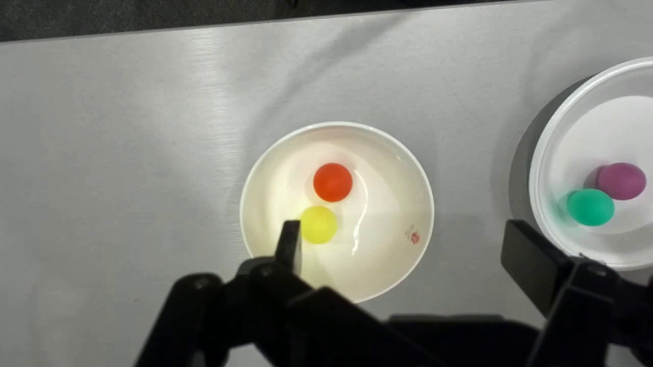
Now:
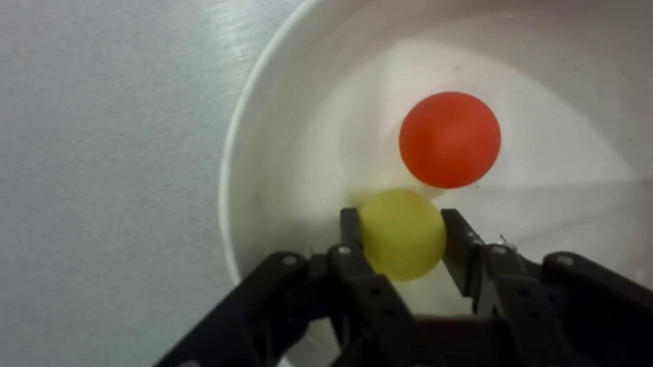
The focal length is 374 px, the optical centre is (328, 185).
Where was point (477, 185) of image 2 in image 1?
[347, 201]
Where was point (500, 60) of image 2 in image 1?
[359, 151]
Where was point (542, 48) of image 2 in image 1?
[373, 151]
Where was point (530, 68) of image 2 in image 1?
[371, 156]
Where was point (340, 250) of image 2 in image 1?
on the gripper
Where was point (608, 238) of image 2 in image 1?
[393, 230]
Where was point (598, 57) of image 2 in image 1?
[391, 160]
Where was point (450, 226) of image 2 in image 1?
on the gripper
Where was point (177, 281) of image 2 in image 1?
[194, 230]
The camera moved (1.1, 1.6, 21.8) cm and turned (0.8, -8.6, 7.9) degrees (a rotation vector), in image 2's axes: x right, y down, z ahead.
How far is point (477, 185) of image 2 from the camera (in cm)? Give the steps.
Same point in image 1: (347, 201)
Lens distortion: small
Without the rotation = (347, 201) rotated by (-0.8, 8.6, -7.9) degrees = (406, 200)
Disparity in x = 406 - 477 = -71 px
Pixels from centre = 406 - 328 = 78 px
Depth = (focal length × move right - pixels from centre × move ahead) / disparity = (374 × 1.1 - 78 × 21.8) / (-71) = (411.4 - 1700.4) / (-71) = -1289 / (-71) = 18.2 cm
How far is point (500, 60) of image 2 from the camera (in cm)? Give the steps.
Same point in image 1: (359, 151)
Lens distortion: small
Without the rotation = (359, 151) rotated by (-0.8, 8.6, -7.9) degrees = (412, 148)
Disparity in x = 412 - 500 = -88 px
Pixels from centre = 412 - 328 = 84 px
Depth = (focal length × move right - pixels from centre × move ahead) / disparity = (374 × 1.1 - 84 × 21.8) / (-88) = (411.4 - 1831.2) / (-88) = -1419.8 / (-88) = 16.1 cm
